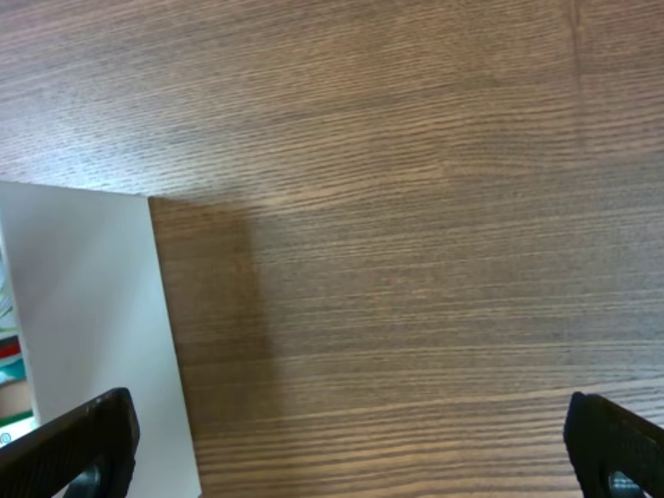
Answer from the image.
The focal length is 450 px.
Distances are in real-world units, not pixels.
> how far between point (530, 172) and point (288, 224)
Looks like 13.8 cm.
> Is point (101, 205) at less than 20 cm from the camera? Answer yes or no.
No
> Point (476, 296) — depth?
It's roughly 24.5 cm from the lens.
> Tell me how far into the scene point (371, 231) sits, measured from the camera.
Depth: 25.4 cm.
